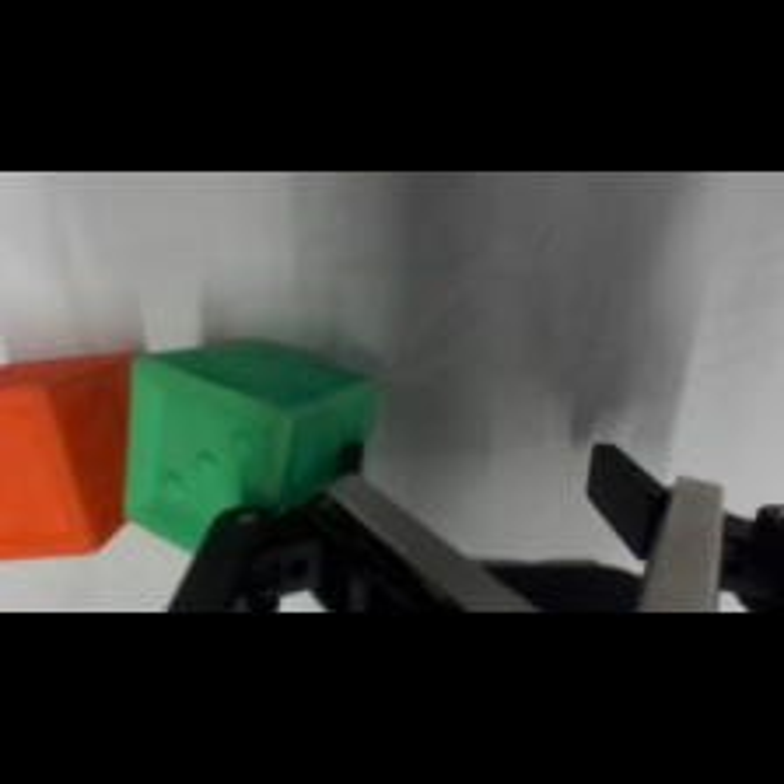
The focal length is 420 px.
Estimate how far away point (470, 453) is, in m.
0.170
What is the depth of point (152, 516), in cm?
12.4
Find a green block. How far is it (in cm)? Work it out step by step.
Location: (215, 432)
Edges: (131, 448), (341, 448)
Size in the image = 341 − 131 = 210 px
True size ≈ 5.8 cm
Depth = focal length × true size / size in the image = 420 × 5.8 / 210 = 11.6 cm
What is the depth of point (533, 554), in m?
0.183
